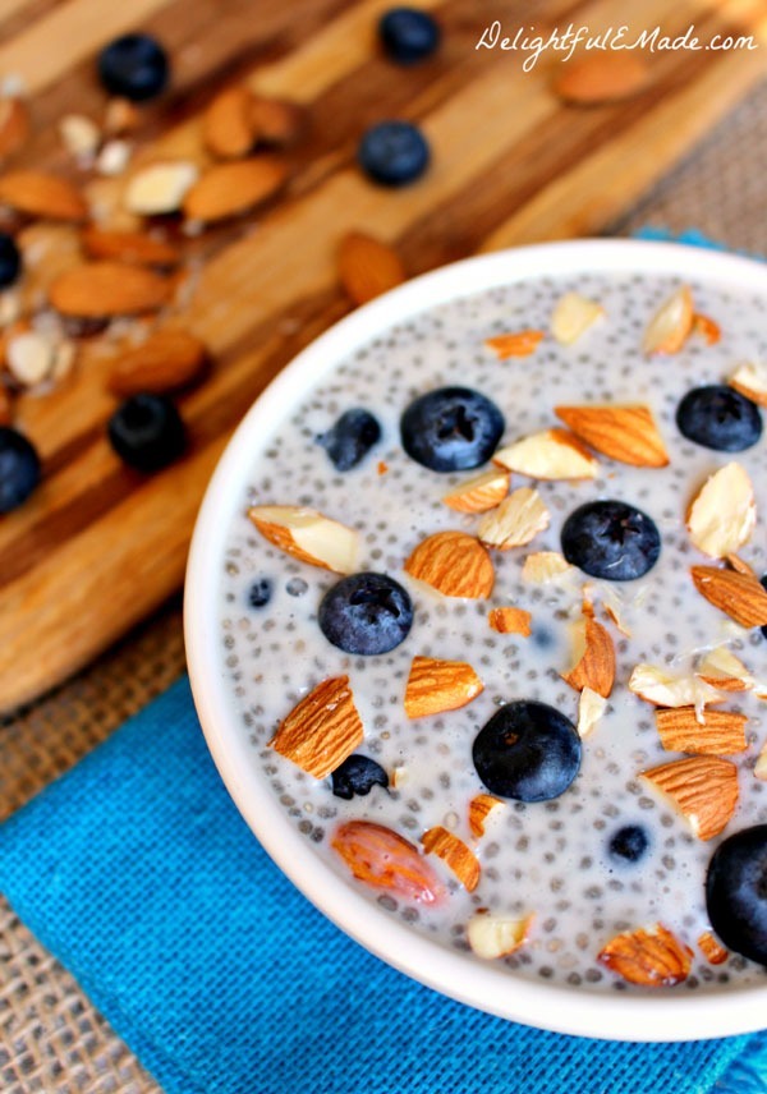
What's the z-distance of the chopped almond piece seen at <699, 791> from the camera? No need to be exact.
The depth is 25 cm.
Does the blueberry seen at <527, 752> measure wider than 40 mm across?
no
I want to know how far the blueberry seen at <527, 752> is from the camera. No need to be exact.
That's 25 cm.
